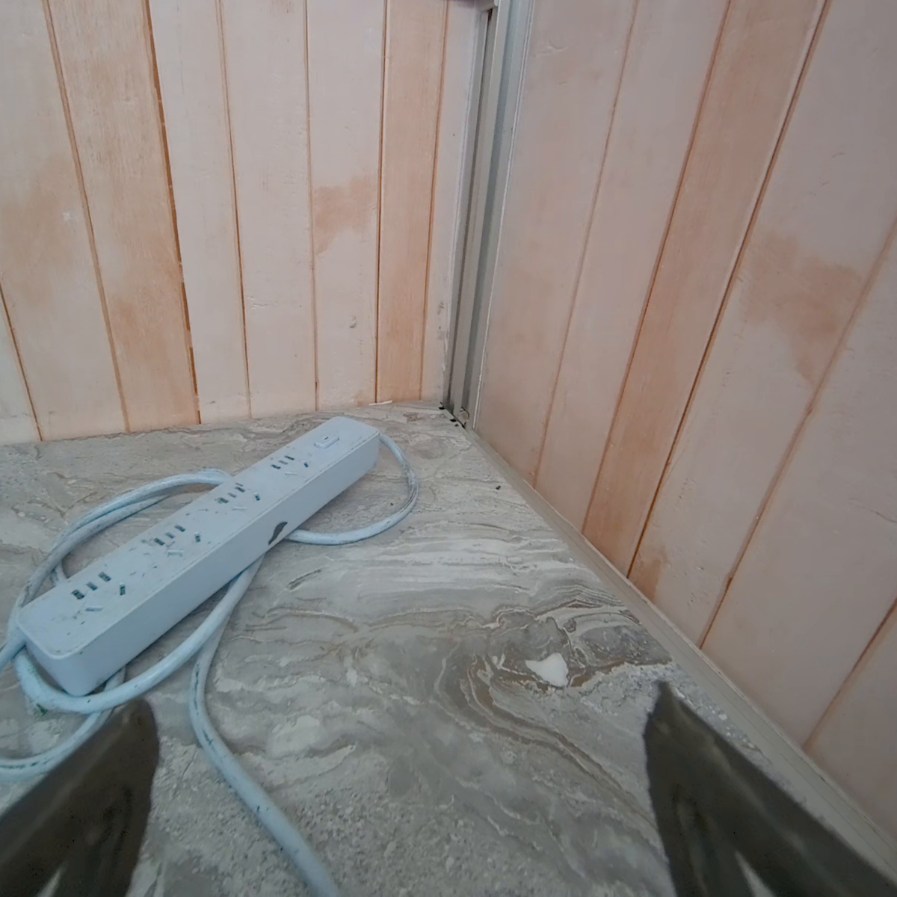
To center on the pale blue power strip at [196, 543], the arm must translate left.
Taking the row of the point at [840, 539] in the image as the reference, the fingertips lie below it.
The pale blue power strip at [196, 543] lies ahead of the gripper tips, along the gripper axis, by 152 mm.
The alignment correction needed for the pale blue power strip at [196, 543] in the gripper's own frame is 112 mm left and 75 mm down.
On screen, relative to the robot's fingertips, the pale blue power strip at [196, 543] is higher.
